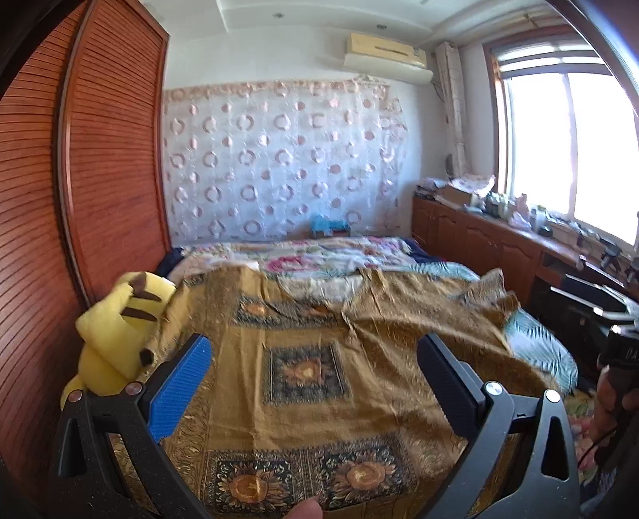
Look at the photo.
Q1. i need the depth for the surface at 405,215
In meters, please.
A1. 2.289

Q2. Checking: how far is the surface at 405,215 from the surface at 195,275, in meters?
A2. 2.223

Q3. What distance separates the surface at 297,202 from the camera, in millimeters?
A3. 2106

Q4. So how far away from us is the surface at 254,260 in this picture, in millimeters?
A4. 1274

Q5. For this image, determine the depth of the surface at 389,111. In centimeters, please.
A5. 186.6

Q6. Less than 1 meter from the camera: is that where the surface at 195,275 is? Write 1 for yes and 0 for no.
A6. 1

